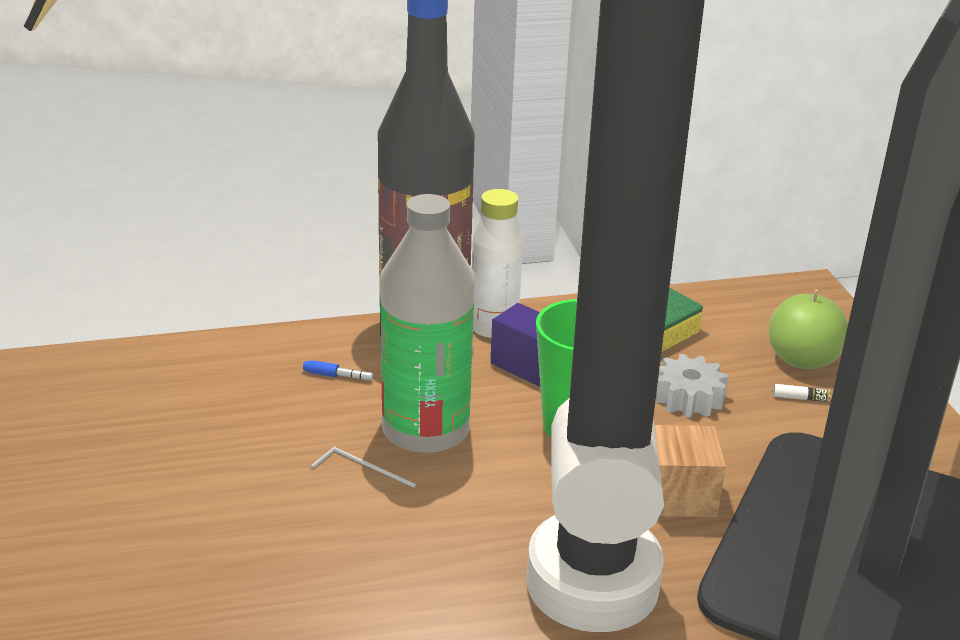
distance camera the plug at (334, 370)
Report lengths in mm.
1036 millimeters
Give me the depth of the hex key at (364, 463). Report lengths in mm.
948 millimeters
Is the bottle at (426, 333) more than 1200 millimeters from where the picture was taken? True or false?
false
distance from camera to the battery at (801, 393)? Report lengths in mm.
1031 millimeters
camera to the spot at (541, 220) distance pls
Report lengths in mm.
2659 millimeters
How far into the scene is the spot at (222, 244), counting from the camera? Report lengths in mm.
2740 millimeters
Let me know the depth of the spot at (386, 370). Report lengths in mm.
944 millimeters
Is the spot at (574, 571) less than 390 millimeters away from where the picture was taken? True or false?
false
